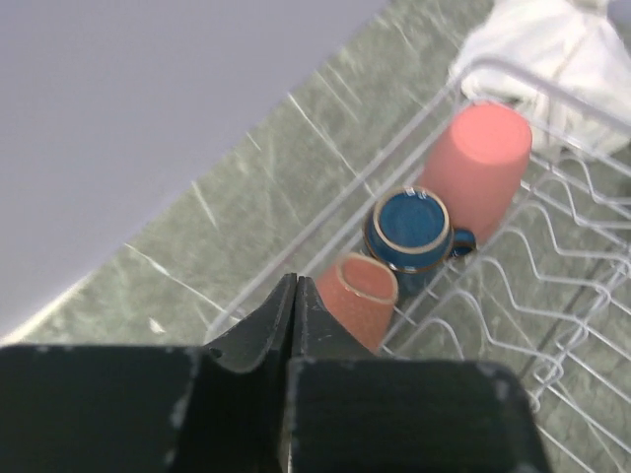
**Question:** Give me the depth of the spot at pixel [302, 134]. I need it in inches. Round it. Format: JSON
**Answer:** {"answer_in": 17}

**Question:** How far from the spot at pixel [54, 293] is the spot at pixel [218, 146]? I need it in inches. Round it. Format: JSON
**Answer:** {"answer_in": 9}

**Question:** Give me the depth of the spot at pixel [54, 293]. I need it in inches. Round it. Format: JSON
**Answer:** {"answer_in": 14}

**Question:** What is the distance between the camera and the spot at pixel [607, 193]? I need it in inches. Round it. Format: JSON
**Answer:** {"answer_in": 15}

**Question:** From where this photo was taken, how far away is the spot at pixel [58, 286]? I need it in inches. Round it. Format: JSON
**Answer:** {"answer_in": 14}

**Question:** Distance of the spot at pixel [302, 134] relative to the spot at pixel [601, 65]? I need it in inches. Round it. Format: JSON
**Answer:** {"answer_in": 12}

